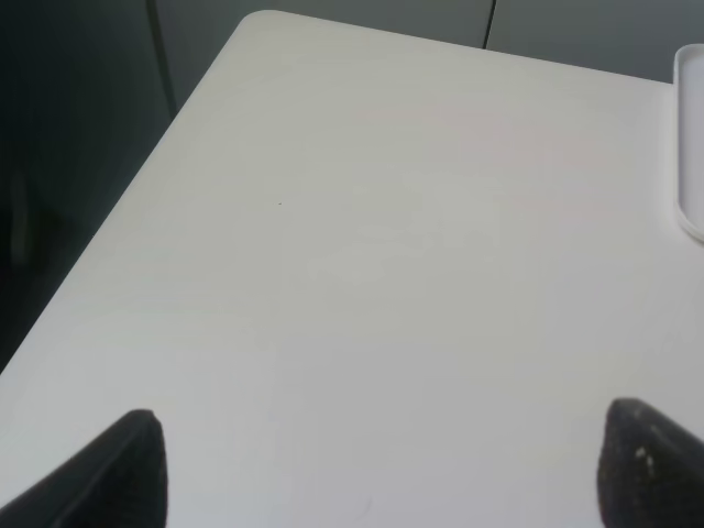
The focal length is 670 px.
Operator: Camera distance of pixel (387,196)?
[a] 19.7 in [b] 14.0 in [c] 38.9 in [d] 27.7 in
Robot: a
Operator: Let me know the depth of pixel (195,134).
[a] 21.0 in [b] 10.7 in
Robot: a
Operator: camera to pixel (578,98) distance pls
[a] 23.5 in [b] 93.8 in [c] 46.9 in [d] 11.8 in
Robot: a
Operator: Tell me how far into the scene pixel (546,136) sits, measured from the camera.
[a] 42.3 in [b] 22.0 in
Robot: b
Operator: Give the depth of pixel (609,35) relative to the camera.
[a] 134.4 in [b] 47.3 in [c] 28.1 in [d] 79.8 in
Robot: c
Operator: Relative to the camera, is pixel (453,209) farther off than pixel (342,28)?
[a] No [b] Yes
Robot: a
